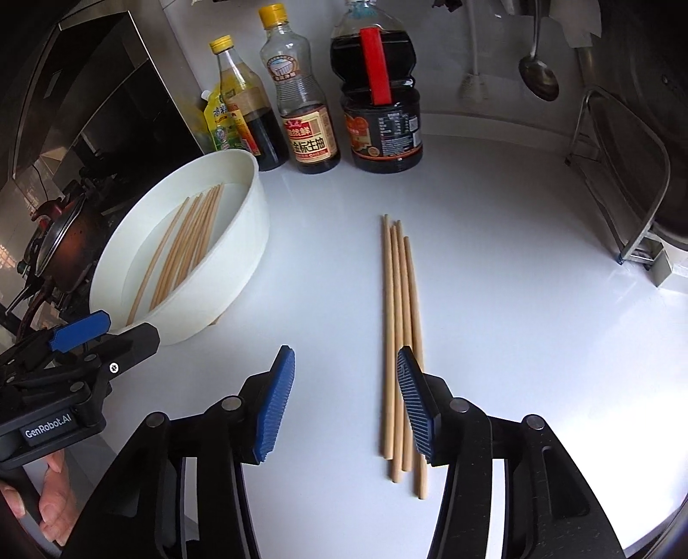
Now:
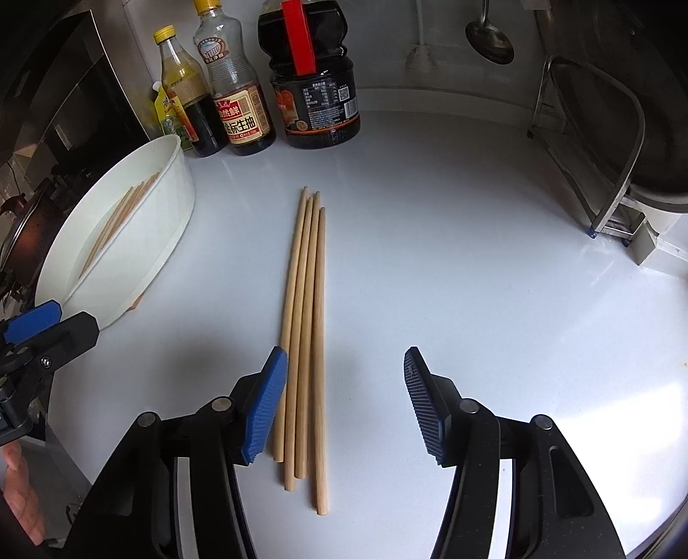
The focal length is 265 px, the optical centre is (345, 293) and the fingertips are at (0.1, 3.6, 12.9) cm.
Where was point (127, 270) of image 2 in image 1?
[216, 287]
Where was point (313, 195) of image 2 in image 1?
[395, 223]
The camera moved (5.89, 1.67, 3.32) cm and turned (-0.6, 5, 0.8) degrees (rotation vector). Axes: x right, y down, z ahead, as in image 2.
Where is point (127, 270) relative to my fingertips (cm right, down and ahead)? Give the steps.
Same point in image 1: (216, 287)
Lens distortion: too large to triangulate
Depth ≈ 17.6 cm
Right of the camera ≈ -19.5 cm
Down from the camera ≈ -2.0 cm
Offset = (right, down, depth) - fingertips = (-19.5, -2.0, 17.6) - (0.1, 3.6, 12.9) = (-19.6, -5.6, 4.7) cm
If I closed now, would that point be between the fingertips? no
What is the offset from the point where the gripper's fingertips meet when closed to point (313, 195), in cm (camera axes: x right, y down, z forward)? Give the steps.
Same point in image 1: (395, 223)
Lens distortion: small
Corrected for the turn = (395, 223) rotated by (0.6, -5, -0.8) degrees = (371, 220)
Parallax in x = 371 - 313 = 58 px
Pixels from centre = 371 - 345 = 26 px
Depth = (focal length × move right - pixels from centre × move ahead) / parallax = (265 × 5.89 - 26 × 3.32) / 58 = (1560.85 - 86.32) / 58 = 1474.53 / 58 = 25.4 cm
Right of the camera ≈ -3.2 cm
Down from the camera ≈ -9.9 cm
Offset = (right, down, depth) - fingertips = (-3.2, -9.9, 25.4) - (0.1, 3.6, 12.9) = (-3.3, -13.5, 12.5) cm
If I closed now, would that point be between the fingertips? no
